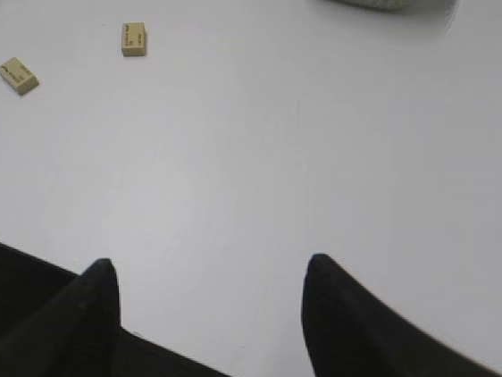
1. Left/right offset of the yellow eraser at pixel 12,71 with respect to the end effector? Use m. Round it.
Left 0.18m.
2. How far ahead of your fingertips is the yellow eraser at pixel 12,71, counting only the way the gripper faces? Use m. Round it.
0.32m.
